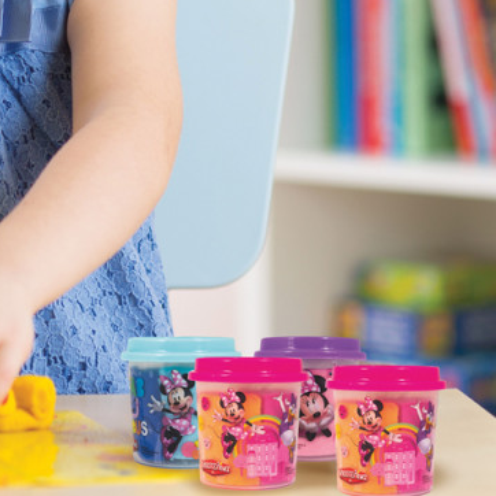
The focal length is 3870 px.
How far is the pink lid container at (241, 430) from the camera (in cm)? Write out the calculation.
Endpoints: (247, 356), (247, 489)
Real size ≈ 5.2 cm
Size in pixels = 489 - 356 = 133 px
Distance from the camera = focal length * real size / size in pixels = 3870 * 5.2 / 133 = 151.3 cm
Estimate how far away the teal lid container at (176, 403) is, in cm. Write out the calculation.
Endpoints: (178, 337), (178, 468)
Real size ≈ 5.2 cm
Size in pixels = 468 - 337 = 131 px
Distance from the camera = focal length * real size / size in pixels = 3870 * 5.2 / 131 = 153.6 cm
